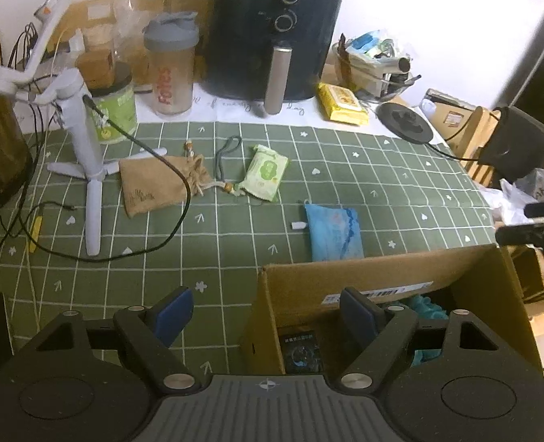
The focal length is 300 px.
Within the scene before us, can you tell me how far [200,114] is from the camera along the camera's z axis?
54.3cm

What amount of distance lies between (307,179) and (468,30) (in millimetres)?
933

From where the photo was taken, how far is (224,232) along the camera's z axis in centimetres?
40.2

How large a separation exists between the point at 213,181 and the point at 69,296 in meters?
0.262

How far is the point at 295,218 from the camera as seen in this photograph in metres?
0.438

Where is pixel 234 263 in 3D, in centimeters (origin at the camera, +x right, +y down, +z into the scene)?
(-4.8, 5.5, 37.9)

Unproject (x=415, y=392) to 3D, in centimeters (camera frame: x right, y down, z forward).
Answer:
(3.0, 3.6, 5.0)

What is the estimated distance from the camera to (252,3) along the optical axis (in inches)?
16.10

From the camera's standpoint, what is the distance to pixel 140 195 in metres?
0.385

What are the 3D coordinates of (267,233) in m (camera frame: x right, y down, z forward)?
(-0.006, 0.018, 0.414)

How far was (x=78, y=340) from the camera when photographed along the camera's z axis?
0.230ft

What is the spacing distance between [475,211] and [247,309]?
1.725ft

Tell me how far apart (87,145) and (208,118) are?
0.851ft

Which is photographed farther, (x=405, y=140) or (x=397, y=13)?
(x=397, y=13)

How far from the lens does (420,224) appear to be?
0.483 m

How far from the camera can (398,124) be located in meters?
0.642

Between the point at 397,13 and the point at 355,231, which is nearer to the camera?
the point at 355,231

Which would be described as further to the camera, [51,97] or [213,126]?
[213,126]

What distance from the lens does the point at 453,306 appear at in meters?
0.306

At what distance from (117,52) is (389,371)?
2.158 ft

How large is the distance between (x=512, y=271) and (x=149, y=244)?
17.23 inches

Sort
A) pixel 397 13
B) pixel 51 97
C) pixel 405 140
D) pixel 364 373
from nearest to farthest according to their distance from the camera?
pixel 364 373 < pixel 51 97 < pixel 405 140 < pixel 397 13

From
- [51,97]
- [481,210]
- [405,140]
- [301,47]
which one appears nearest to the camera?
[51,97]
